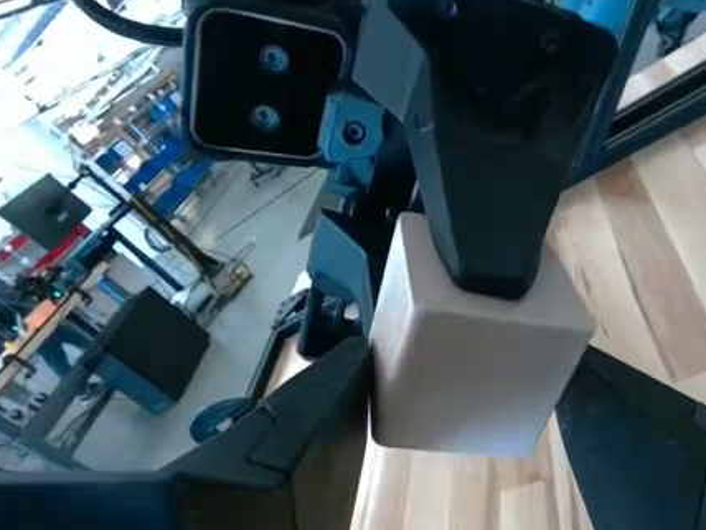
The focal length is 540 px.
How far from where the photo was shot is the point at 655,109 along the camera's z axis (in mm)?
559

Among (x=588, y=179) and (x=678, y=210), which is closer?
(x=678, y=210)

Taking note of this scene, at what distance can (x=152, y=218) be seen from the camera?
498.0 cm

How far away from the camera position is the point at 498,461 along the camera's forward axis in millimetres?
395

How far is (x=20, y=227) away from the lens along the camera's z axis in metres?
4.29

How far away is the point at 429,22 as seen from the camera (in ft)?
0.35

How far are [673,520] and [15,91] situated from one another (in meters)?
6.12

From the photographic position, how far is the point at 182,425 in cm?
344.6

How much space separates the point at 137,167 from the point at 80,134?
56.4 centimetres

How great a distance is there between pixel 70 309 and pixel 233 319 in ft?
3.55

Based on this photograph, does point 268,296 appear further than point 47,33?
No

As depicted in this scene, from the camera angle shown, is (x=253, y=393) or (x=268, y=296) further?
(x=268, y=296)

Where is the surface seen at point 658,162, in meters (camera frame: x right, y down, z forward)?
(0.312, -0.105, 0.511)

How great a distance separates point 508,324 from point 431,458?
0.40 metres

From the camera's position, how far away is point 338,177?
6.49 inches

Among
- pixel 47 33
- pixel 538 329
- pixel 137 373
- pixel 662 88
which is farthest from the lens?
pixel 47 33

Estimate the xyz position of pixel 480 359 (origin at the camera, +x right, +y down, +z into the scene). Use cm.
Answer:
(2.0, 1.5, 8.3)

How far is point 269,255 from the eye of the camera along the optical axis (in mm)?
4864

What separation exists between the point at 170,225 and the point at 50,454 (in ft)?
7.22

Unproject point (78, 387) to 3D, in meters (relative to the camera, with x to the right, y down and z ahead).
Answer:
(-1.778, 0.801, 3.704)

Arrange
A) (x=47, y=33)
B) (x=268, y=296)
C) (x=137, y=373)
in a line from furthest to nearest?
(x=47, y=33) → (x=268, y=296) → (x=137, y=373)

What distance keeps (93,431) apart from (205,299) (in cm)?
131.5

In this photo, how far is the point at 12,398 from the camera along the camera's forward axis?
3.50 meters
